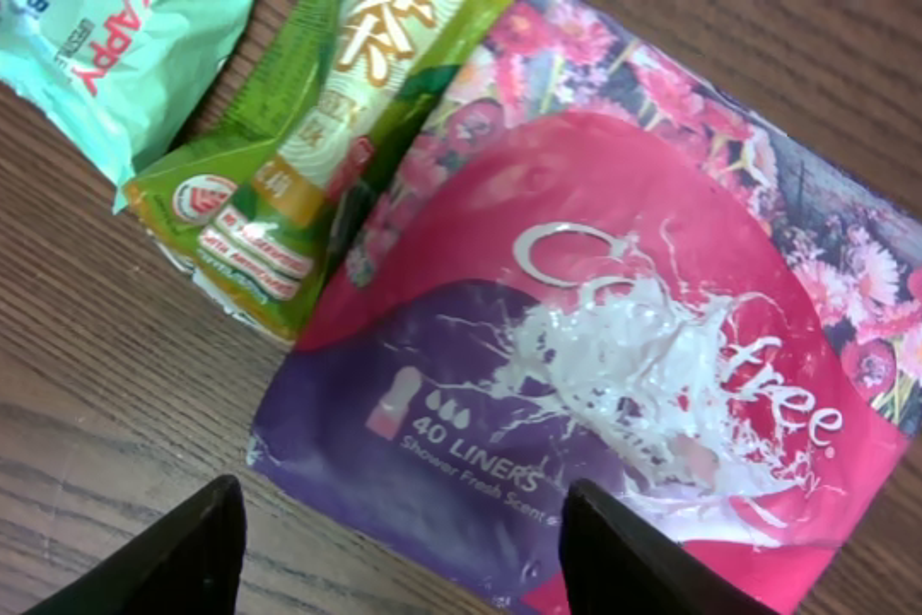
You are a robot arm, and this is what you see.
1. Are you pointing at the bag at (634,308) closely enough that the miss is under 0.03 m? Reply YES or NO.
NO
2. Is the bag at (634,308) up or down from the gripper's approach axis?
To aim directly at the bag at (634,308), the end effector must shift, in its own frame, up.
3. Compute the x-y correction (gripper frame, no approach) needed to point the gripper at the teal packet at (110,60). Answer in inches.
The gripper should go 2.7 in left and 2.7 in up.
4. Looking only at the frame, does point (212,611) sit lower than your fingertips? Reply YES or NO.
YES.
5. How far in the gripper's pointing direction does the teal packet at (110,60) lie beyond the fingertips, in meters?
Approx. 0.070 m.
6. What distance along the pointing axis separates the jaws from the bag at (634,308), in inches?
Approx. 1.0 in.
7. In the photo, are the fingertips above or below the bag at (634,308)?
The fingertips appear below the bag at (634,308) in the photo.
